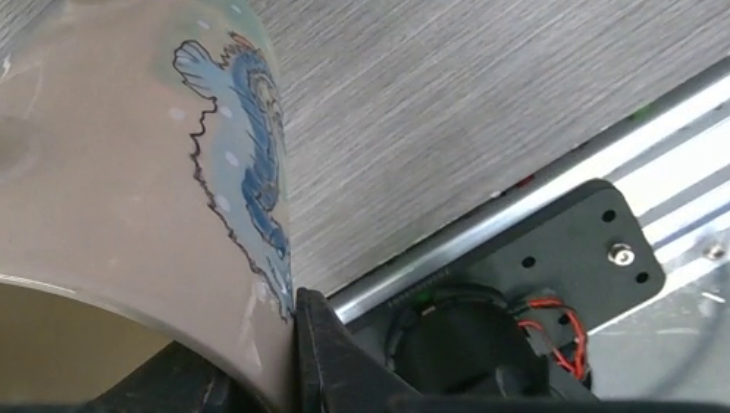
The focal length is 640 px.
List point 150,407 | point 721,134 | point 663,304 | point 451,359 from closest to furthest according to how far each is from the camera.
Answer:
point 150,407
point 451,359
point 721,134
point 663,304

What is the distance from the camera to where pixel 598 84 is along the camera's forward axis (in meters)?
0.28

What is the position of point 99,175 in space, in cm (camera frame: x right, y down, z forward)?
(-4.1, -0.5, 9.2)

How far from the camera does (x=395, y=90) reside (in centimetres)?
27.2

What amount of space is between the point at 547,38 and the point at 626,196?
8.5 cm

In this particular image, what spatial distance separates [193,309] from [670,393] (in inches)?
13.46

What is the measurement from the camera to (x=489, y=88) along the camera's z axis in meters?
0.28

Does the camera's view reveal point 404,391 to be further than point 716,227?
No

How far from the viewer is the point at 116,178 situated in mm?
93

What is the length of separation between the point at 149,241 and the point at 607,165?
0.826ft

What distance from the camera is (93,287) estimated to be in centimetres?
7.8

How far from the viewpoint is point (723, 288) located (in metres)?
0.33

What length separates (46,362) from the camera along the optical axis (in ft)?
0.46

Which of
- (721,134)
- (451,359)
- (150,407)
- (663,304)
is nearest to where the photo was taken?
(150,407)

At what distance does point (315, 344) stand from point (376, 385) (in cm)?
1.8

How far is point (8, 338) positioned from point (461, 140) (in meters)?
0.20

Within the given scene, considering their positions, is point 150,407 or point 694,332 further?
point 694,332

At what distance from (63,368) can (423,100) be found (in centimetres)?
18.4

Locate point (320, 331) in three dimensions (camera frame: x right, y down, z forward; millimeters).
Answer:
(-8, 21, 108)

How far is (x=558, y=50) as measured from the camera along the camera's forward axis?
274 millimetres

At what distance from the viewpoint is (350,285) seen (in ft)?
1.03

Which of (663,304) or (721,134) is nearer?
(721,134)

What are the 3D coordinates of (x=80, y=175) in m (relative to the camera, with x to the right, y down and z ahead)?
(-0.043, -0.005, 0.091)
